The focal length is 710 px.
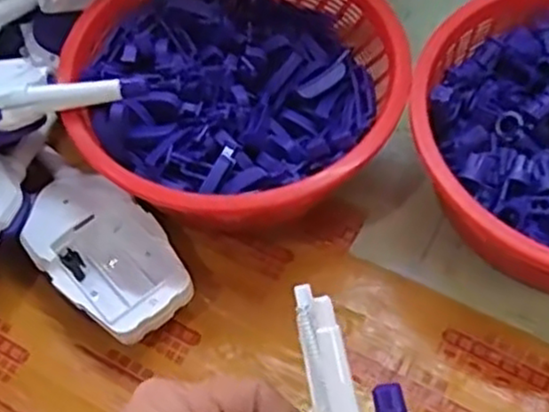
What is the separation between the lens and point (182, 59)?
402 mm

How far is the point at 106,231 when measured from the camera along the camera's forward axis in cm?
39.9

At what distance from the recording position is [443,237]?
16.13 inches

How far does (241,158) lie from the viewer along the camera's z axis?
1.232ft

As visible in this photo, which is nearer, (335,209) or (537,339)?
(537,339)

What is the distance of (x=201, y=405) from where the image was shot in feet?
0.915

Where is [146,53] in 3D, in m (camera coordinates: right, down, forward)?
(-0.071, -0.085, 0.393)

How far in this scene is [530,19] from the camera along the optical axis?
0.409 meters

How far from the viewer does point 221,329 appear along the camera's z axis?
15.17 inches

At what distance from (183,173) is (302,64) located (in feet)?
0.331

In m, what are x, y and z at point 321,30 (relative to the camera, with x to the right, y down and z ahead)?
(0.028, -0.105, 0.432)

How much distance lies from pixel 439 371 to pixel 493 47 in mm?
180

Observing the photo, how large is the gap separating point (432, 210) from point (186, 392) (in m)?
0.198

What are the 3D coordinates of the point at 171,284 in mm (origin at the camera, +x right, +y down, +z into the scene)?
(-53, 40, 361)

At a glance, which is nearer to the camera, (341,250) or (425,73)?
(425,73)

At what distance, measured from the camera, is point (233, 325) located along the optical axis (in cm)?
38.7

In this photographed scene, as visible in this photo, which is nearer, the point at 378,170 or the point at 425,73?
the point at 425,73

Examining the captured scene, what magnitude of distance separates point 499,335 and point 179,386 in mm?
184

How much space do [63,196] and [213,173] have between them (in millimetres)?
91

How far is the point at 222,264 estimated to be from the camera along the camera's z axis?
1.327 feet

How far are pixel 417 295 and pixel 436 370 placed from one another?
0.044 metres
